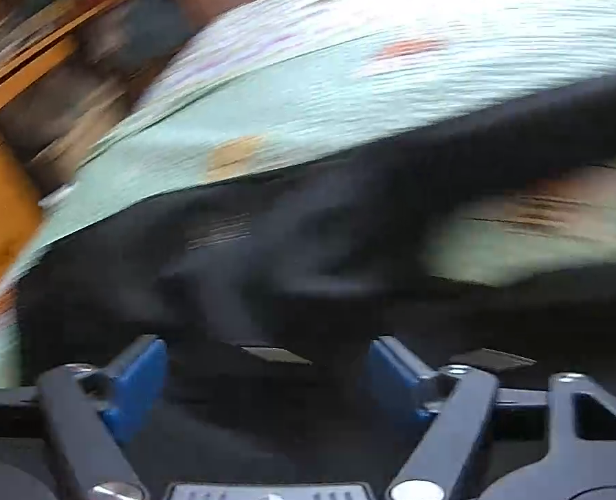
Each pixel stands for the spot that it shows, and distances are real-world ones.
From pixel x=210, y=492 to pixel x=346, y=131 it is 50.6 centimeters.
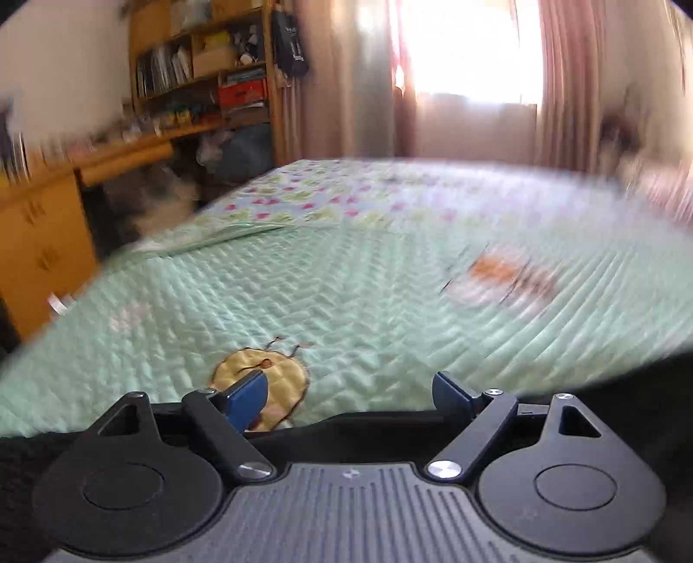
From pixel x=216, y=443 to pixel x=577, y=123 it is 241.9 centimeters.
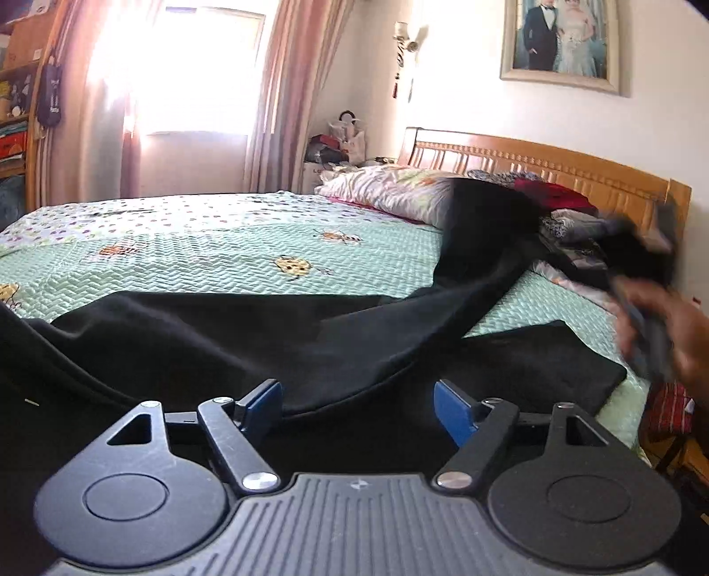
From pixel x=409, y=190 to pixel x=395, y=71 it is 152.3 centimeters.
